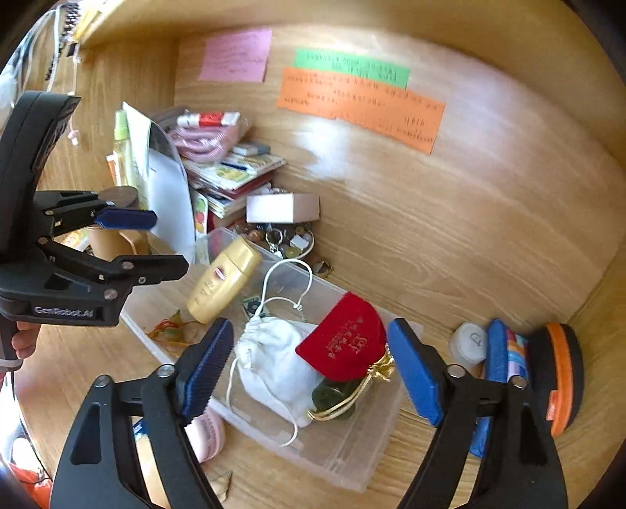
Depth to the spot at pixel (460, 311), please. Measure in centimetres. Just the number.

29.7

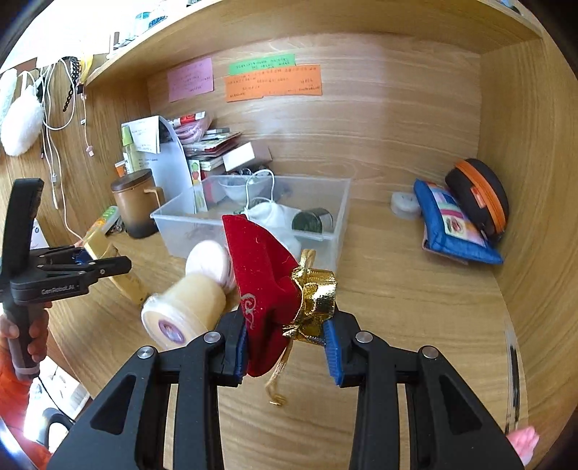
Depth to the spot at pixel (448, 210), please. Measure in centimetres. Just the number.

25.5

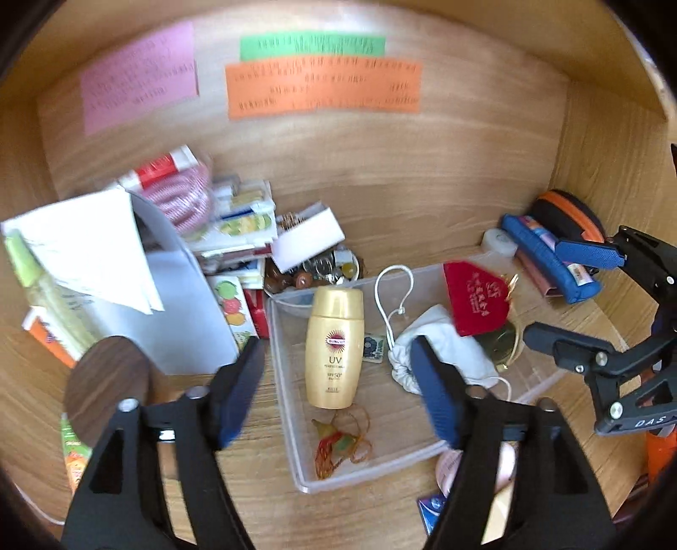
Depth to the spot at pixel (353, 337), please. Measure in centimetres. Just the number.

20.8

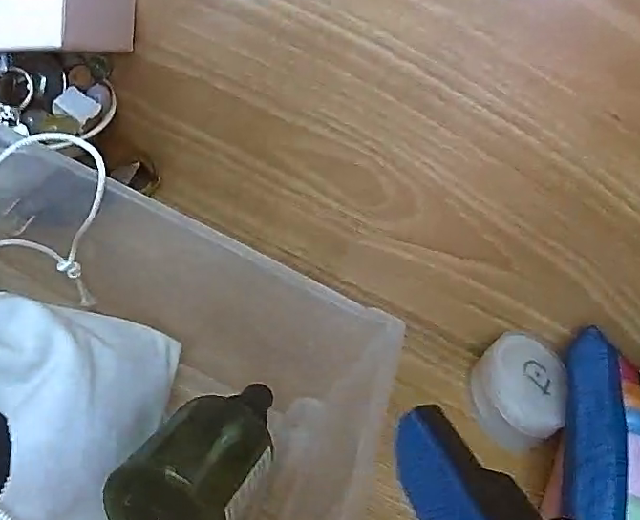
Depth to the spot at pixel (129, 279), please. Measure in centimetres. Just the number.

23.0

